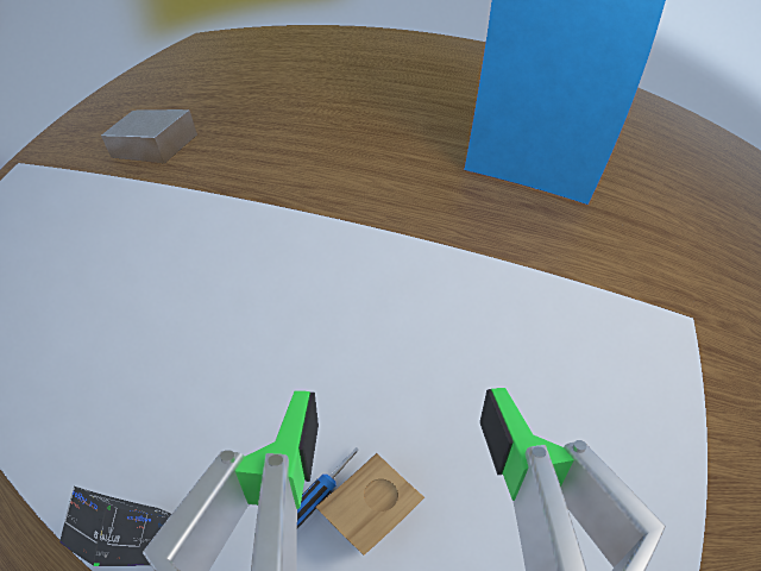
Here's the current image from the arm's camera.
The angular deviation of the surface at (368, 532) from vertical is 90°.
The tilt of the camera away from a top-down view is 37°.
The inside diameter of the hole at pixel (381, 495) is 28 mm.
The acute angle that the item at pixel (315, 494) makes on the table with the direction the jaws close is 51°.
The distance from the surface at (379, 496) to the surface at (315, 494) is 70 mm.
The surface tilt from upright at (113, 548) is 0°.
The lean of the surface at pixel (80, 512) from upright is 90°.
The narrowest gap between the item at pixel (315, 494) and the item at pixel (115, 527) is 100 mm.
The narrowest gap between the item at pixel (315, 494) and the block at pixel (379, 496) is 6 mm.
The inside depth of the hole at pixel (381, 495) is 4 mm.
